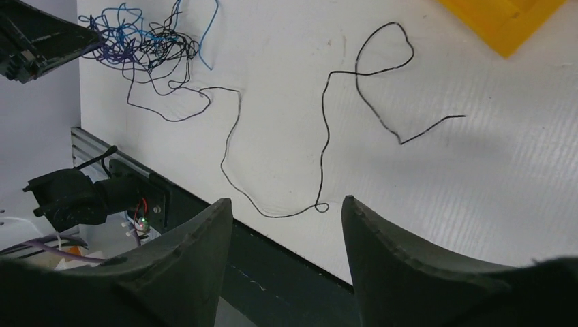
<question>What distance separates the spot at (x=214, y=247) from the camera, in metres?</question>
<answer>0.111 metres</answer>
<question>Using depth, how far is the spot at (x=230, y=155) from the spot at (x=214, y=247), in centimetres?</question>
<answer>28.6 centimetres</answer>
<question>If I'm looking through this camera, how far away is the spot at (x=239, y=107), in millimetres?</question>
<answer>367 millimetres</answer>
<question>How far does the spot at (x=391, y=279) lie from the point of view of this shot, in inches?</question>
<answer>3.1 inches</answer>
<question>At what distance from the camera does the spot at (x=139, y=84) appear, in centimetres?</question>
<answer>49.4 centimetres</answer>
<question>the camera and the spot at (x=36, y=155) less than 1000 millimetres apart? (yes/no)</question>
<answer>yes</answer>
